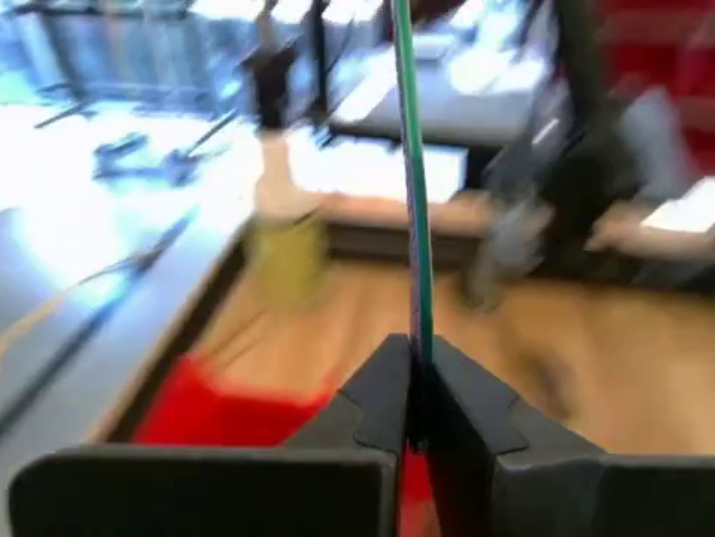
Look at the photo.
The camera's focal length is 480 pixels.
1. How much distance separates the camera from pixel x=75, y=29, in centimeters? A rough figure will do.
309 cm.
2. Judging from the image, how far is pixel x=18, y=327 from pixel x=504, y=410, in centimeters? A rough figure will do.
235 cm.
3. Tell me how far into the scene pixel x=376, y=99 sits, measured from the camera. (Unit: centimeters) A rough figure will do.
107 cm.
